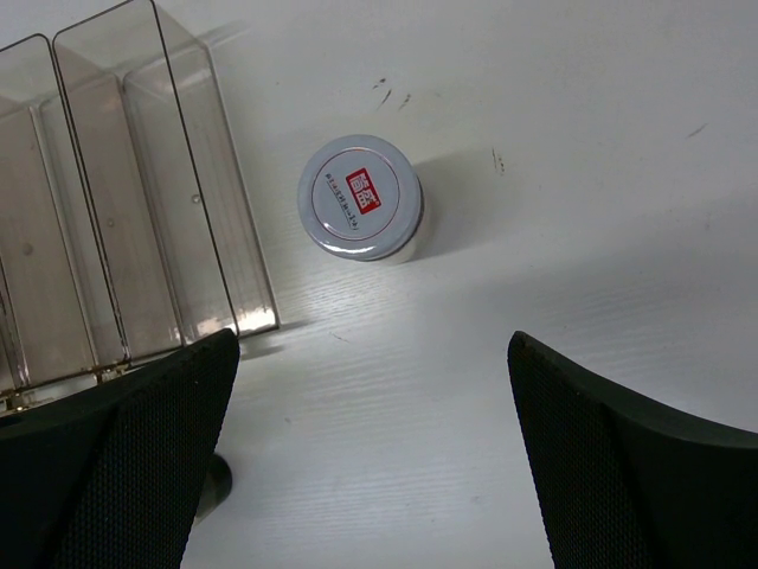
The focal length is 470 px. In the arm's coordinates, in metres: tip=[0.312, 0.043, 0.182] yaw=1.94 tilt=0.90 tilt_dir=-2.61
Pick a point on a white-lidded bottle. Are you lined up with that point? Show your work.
White-lidded bottle: at (361, 206)
Going straight down, the gripper lands at: (435, 313)
Error right in the image ~ -0.023 m
Error up in the image ~ 0.056 m
Image right, in the arm's axes = (cos(yaw), sin(yaw)) = (cos(1.94), sin(1.94)) = (-0.361, 0.933)
Image up, in the arm's axes = (-sin(yaw), cos(yaw)) = (-0.933, -0.361)
Move = error right * image right + error up * image up = -0.023 * (-0.361, 0.933) + 0.056 * (-0.933, -0.361) = (-0.044, -0.042) m
Target = tip + move = (0.312, 0.043) + (-0.044, -0.042) = (0.268, 0.001) m
Distance to move = sqrt((-0.044)**2 + (-0.042)**2) = 0.061 m
Lined up (within 0.02 m)? 0.061 >= 0.02, so no
